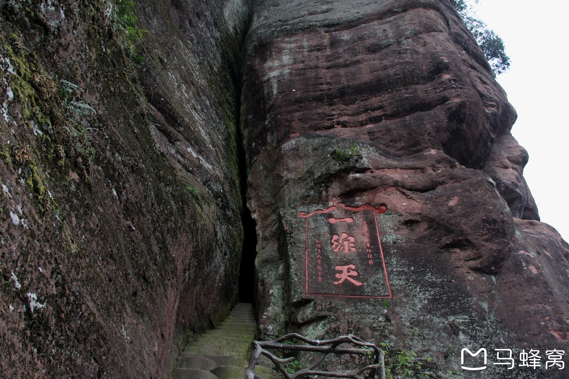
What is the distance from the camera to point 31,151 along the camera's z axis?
254 centimetres

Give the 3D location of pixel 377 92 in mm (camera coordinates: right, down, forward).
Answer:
(2102, -2187, 8234)

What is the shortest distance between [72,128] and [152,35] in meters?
4.87

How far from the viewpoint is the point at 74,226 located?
283cm

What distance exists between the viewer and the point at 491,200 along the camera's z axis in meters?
5.96

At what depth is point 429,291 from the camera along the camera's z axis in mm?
5301

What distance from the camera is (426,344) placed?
483cm

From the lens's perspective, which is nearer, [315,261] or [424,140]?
[315,261]

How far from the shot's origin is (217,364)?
4.93m

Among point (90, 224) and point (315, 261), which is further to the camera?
point (315, 261)

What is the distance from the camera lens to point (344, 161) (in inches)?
275

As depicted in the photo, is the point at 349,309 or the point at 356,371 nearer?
the point at 356,371

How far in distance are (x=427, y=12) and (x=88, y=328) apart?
10.1 metres

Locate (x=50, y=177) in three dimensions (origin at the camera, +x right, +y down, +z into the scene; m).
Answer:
(-1.73, -0.09, 2.70)

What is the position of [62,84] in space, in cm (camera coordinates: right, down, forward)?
(-193, -91, 317)

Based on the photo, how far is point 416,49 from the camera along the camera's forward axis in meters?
8.58

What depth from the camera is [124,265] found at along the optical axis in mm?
3482

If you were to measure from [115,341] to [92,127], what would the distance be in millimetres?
1912

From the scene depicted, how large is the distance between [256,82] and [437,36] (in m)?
4.54

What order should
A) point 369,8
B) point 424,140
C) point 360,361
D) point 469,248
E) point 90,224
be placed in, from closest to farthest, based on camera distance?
1. point 90,224
2. point 360,361
3. point 469,248
4. point 424,140
5. point 369,8

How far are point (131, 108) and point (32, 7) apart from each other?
144 cm

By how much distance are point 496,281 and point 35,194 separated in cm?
575

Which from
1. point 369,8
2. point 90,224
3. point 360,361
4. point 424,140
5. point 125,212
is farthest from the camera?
point 369,8
